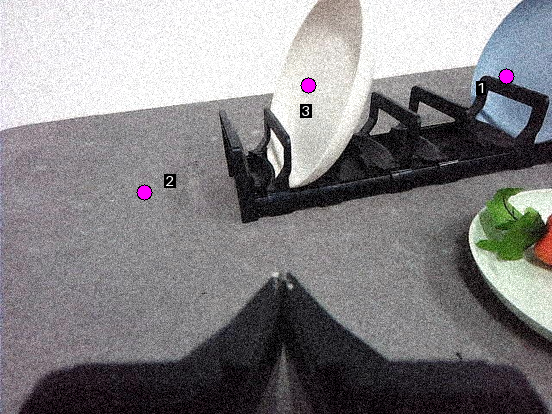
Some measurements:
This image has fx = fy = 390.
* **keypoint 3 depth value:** 0.44m
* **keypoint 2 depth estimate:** 0.45m
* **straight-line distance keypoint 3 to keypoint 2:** 0.22m
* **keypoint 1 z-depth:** 0.50m
